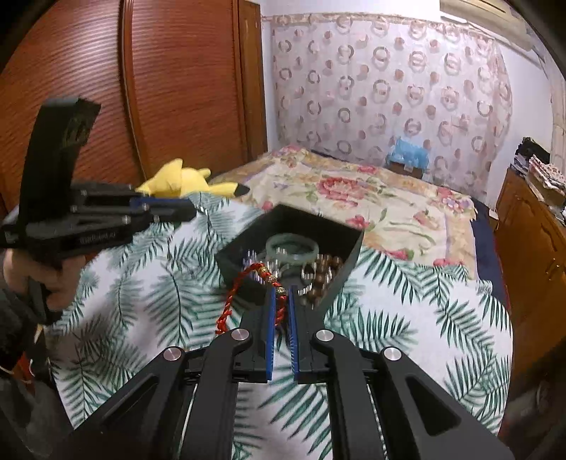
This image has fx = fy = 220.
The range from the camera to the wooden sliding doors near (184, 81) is 31.1 in.
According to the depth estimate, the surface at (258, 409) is 6.0 in from the camera.
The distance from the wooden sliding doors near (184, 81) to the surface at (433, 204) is 55.5 in.
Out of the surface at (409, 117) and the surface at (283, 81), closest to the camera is the surface at (409, 117).
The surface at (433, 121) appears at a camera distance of 50.8 in.
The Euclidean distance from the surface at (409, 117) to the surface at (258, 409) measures 80.6 in.
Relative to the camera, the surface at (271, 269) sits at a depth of 10.5 in.
